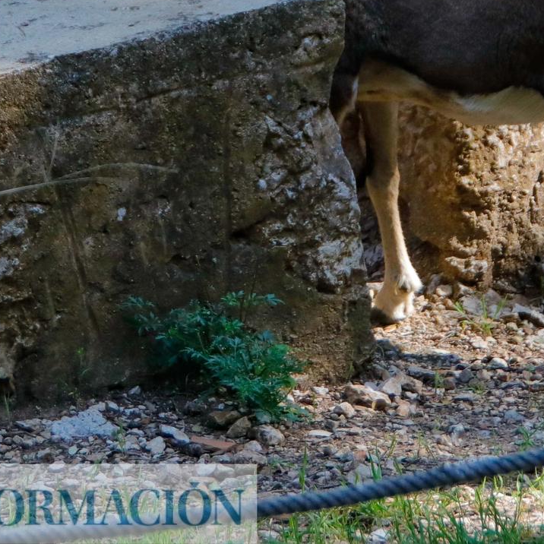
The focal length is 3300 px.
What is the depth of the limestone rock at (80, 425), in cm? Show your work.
Endpoints: (50, 433), (119, 428)
Actual span ≈ 20.8 cm
Span in pixels = √((119 − 50)² + (433 − 428)²) = 69 px
Distance = focal length × actual span / span in pixels = 3300 × 20.8 / 69 = 994.8 cm
